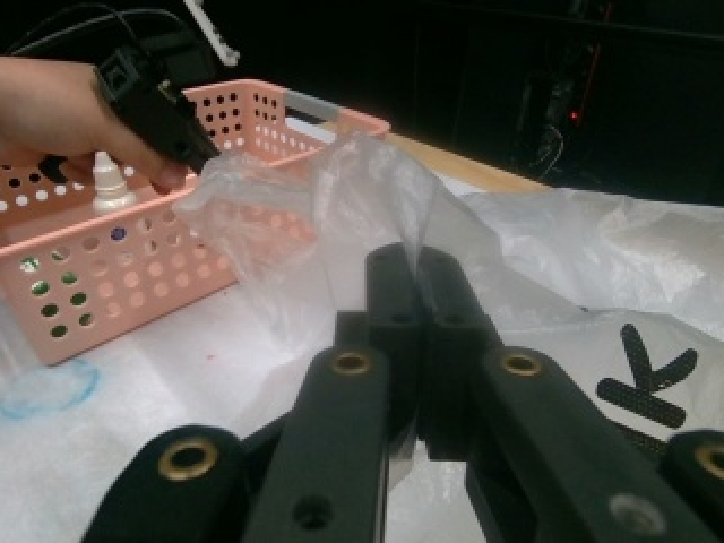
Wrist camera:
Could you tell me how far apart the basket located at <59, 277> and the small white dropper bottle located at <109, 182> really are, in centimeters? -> 9.9 centimeters
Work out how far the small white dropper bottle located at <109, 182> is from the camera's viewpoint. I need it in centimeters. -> 33.4 centimeters
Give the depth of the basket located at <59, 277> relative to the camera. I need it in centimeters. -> 26.0 centimeters
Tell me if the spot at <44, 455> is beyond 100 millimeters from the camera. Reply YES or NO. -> YES
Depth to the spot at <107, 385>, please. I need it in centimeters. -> 27.2 centimeters
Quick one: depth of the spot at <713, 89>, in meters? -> 1.428 meters
